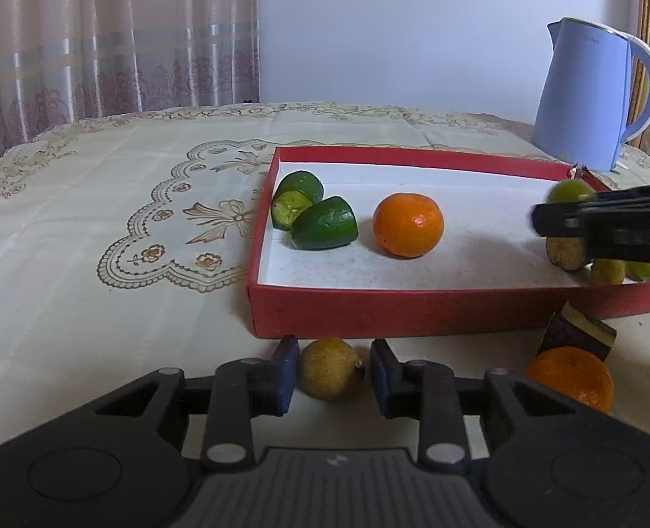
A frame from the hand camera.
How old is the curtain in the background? The age of the curtain cannot be determined from the photo.
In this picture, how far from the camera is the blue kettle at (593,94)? 397 mm
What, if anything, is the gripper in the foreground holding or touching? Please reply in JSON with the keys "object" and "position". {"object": "small round yellowish-brown fruit-like item", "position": "between the two gripper fingers"}
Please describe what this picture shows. The picture shows a table with a patterned cream cloth, on which there are a shallow red box with a white interior containing produce, further items outside the box, a light blue jug-like vessel, and black robotic gripper parts.
